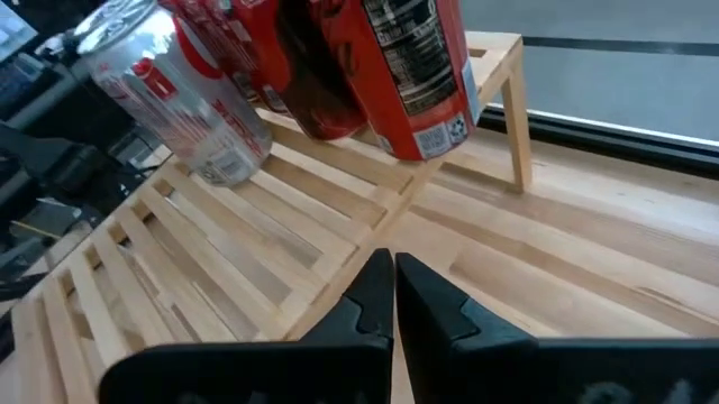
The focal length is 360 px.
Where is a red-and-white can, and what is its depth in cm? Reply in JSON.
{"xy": [396, 39], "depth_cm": 15.9}
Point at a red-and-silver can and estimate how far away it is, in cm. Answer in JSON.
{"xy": [153, 66], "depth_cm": 20.8}
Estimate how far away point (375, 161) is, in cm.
24.1
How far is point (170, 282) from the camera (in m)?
0.25
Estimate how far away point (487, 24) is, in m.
2.04
